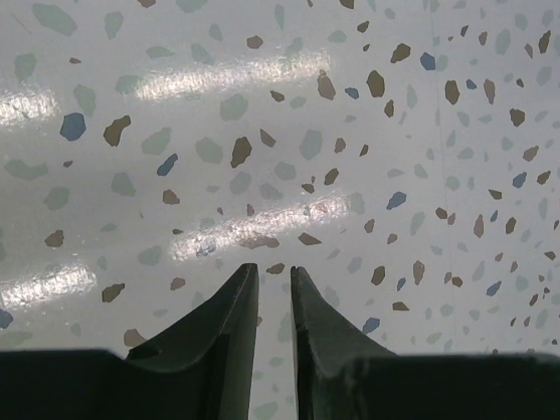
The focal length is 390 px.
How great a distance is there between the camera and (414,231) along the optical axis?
1.023 feet

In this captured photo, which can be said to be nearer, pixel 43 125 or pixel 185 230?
pixel 43 125

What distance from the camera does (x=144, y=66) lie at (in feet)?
0.74

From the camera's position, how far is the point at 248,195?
0.849 feet

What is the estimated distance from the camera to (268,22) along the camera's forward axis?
24.4 centimetres

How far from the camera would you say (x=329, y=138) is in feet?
0.89

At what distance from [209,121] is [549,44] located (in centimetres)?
30.6

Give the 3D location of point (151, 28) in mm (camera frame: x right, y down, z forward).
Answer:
(-73, -103, 222)

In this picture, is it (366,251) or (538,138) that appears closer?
(366,251)

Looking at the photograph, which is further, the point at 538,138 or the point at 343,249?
the point at 538,138

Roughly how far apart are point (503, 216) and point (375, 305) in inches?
5.81

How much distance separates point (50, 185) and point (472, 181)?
308 mm

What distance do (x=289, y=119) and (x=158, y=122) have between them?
8.2 centimetres

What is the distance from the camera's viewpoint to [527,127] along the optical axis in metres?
0.34

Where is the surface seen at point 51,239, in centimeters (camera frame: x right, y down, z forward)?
(-12.8, 1.7, 22.3)

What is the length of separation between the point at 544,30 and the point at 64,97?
37.4cm

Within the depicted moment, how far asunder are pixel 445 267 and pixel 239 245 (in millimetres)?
184

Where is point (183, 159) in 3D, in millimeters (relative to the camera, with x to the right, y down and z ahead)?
(-59, -31, 241)

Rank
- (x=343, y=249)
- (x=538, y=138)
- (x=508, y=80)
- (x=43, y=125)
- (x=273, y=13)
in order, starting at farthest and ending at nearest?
1. (x=538, y=138)
2. (x=508, y=80)
3. (x=343, y=249)
4. (x=273, y=13)
5. (x=43, y=125)

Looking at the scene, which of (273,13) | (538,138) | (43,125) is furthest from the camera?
(538,138)

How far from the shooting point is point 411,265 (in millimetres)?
316

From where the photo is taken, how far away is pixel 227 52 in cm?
23.9

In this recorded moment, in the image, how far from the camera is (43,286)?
0.741 feet
